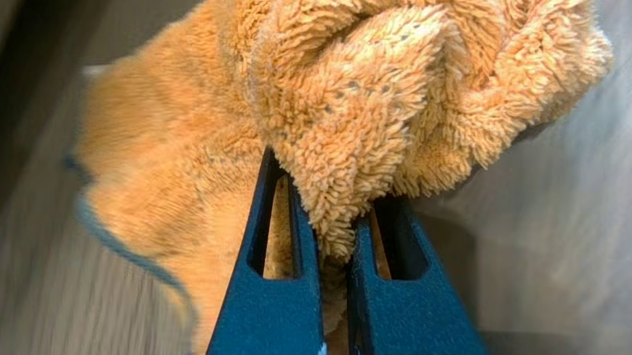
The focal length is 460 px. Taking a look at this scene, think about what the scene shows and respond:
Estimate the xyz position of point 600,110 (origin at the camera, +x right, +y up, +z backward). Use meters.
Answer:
(0.074, 0.018, -0.125)

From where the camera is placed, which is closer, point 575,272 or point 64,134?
point 575,272

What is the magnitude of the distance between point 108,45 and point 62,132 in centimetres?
4.2

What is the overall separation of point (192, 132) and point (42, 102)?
3.57 inches

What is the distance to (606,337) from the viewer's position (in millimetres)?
124

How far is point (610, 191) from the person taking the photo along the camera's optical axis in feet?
0.406

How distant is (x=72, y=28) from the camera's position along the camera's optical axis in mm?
188

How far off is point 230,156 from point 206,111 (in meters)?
0.019

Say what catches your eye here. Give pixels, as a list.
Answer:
- cloth (368,59)

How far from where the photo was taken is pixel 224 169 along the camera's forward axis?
0.468 feet

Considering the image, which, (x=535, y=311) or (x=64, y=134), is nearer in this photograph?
(x=535, y=311)

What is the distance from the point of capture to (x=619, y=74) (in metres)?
0.123

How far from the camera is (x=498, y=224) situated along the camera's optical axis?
134mm

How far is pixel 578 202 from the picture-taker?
12.7cm

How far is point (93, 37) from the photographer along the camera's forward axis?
185mm

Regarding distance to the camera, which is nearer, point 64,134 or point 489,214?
point 489,214

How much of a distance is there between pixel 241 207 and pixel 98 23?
110 millimetres

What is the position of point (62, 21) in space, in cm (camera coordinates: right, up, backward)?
(-11.0, 6.8, -19.0)
